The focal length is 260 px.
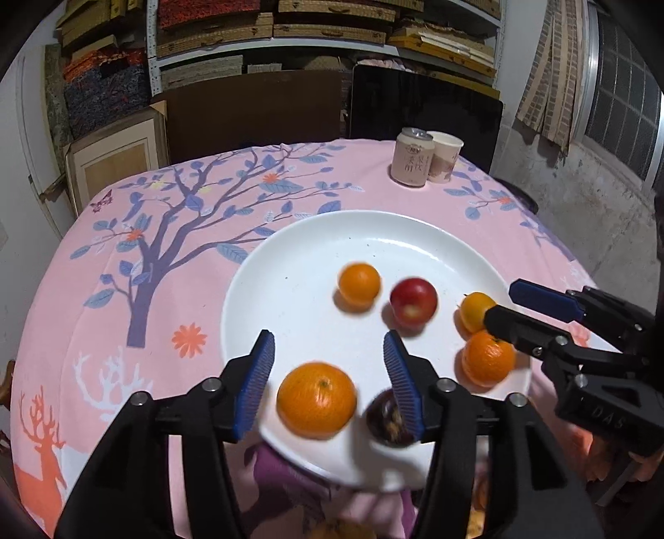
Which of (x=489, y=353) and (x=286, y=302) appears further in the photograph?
(x=286, y=302)

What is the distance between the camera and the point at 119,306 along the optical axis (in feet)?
0.66

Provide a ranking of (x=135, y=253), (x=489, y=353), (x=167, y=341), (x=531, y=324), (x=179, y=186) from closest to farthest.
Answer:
(x=531, y=324) < (x=489, y=353) < (x=167, y=341) < (x=135, y=253) < (x=179, y=186)

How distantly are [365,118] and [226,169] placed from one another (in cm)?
89.9

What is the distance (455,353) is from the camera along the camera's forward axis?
0.19 m

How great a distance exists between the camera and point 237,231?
0.953 ft

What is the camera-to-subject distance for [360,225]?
0.27 metres

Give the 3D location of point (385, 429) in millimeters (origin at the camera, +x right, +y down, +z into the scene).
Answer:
(35, 94, 131)

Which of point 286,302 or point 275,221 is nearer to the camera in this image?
point 286,302

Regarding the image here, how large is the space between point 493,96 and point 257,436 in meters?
1.81

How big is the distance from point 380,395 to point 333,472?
0.193 ft

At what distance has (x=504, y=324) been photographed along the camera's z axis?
0.11m

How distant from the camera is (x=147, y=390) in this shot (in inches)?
6.05

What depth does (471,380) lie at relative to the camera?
16.2 centimetres

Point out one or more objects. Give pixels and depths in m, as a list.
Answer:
- orange (359, 284): 0.196 m
- drink can (411, 162): 0.364 m
- red plum (414, 303): 0.180 m
- paper cup (446, 162): 0.384 m
- white plate (316, 245): 0.255 m
- dark fruit (388, 419): 0.134 m

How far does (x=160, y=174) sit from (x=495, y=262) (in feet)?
1.92

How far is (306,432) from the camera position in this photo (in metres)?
0.12

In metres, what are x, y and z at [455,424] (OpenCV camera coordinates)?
(0.036, 0.043, 0.056)
